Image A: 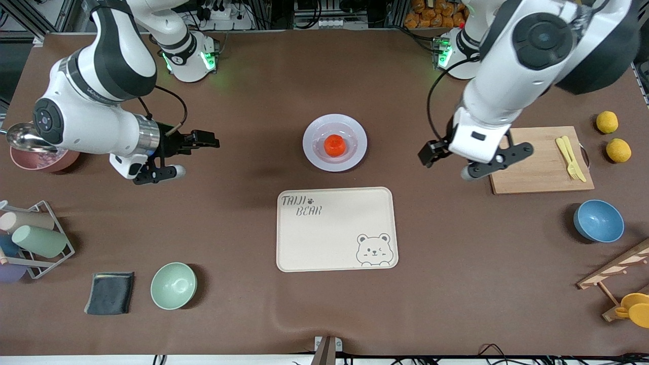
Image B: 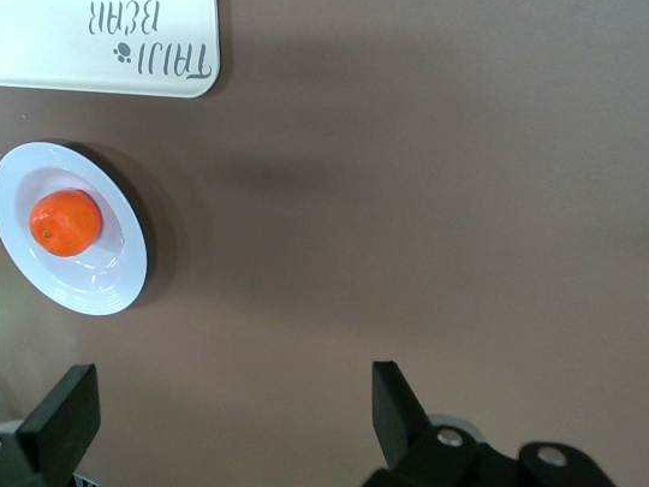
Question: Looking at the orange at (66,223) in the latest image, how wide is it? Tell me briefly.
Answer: Probably around 0.073 metres.

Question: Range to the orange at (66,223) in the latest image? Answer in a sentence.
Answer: It's roughly 0.494 metres from the lens.

